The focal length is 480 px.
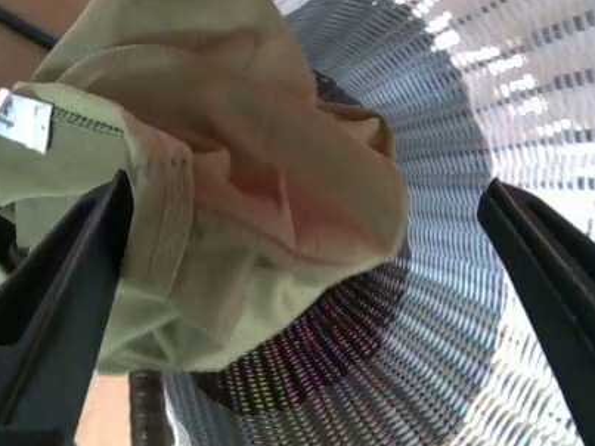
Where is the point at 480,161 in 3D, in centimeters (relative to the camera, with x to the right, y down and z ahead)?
(15.3, -5.1, 40.6)

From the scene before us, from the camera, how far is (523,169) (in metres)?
0.371

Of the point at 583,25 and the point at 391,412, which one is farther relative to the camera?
the point at 391,412

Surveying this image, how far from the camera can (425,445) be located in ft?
1.449

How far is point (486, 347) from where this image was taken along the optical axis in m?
0.426

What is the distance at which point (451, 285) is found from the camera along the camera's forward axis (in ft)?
1.523

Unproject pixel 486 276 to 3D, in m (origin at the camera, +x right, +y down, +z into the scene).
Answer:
(0.167, 0.048, 0.433)

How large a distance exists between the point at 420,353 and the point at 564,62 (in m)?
0.295

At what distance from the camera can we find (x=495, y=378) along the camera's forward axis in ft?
1.347

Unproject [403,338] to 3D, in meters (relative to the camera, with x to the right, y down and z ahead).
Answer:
(0.109, 0.119, 0.499)

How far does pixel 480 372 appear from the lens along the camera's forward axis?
42.5 cm

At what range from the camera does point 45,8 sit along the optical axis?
52.6 centimetres

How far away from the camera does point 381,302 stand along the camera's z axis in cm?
52.6

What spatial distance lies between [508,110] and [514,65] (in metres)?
0.036

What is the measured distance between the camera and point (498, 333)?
42.0cm

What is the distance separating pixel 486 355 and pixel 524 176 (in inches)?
6.26

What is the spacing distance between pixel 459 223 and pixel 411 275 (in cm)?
8.7

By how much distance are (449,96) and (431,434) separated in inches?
11.82

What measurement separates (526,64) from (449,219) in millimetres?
167
